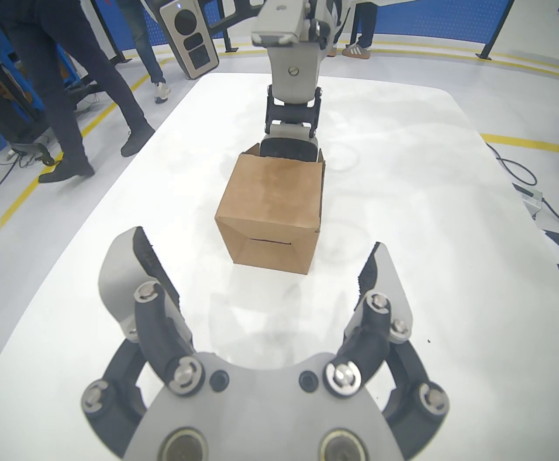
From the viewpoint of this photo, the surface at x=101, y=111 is 186.4 cm away.
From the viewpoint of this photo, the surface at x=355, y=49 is 208.6 cm away.
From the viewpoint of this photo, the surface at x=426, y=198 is 27.0 cm away.
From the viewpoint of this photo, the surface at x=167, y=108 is 176.0 cm away.
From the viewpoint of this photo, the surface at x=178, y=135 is 37.1 cm away.
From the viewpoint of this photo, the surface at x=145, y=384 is 16.4 cm away.
